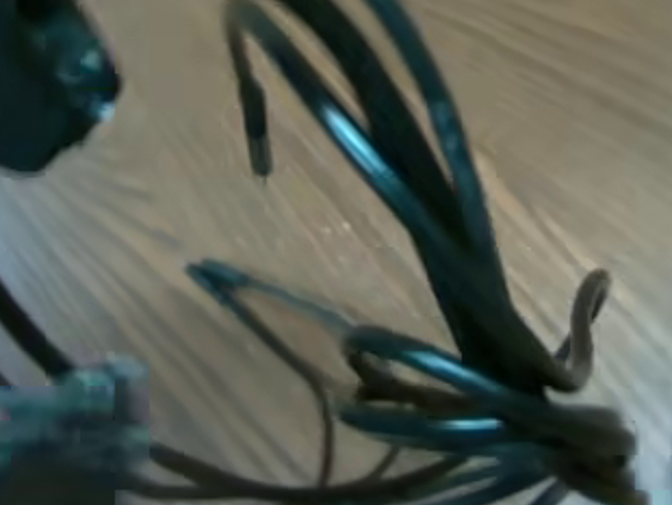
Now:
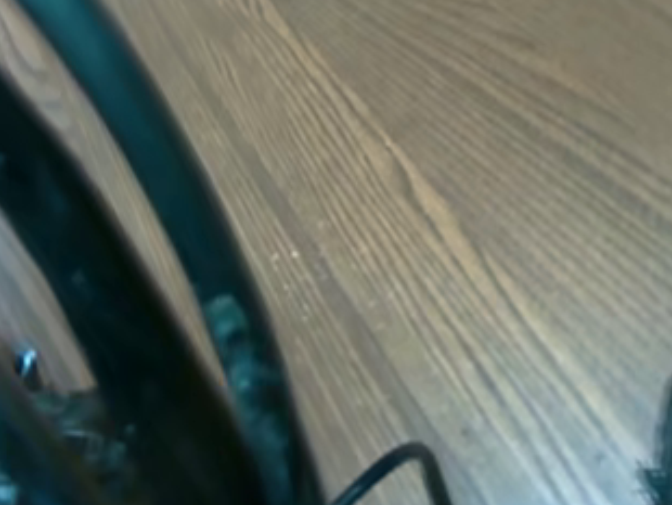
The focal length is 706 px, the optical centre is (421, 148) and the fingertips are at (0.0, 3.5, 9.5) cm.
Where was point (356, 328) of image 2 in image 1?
[417, 292]
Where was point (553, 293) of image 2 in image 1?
[605, 235]
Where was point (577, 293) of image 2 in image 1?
[628, 232]
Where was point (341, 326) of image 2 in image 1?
[401, 292]
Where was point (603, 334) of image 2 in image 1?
[658, 267]
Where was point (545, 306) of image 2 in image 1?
[597, 248]
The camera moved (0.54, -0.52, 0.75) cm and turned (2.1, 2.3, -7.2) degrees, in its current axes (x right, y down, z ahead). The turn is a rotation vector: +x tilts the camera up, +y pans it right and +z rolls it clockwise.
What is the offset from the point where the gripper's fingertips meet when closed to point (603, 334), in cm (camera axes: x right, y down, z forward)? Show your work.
Match in image 1: (658, 267)
Lens distortion: small
With the camera's turn undone = (658, 267) rotated by (-2.1, -2.3, 7.2) degrees = (610, 319)
Shift in y = 319 - 334 = -15 px
Pixels from centre = 319 - 148 = 171 px
Depth = (focal length · move down - pixels from centre · move ahead) / shift = (706 · (-0.52) - 171 · 0.75) / (-15) = (-367.12 - 128.25) / (-15) = -495.37 / (-15) = 33.0 cm
Right of the camera = (x - centre x) · depth / focal length = (603 - 421) · 33.0 / 706 = 8.5 cm
Down from the camera = (y - centre y) · depth / focal length = (334 - 148) · 33.0 / 706 = 8.7 cm
Offset = (right, down, depth) - fingertips = (8.5, 8.7, 33.0) - (0.0, 3.5, 9.5) = (8.5, 5.2, 23.5) cm
Is that point where the fingertips would close? no
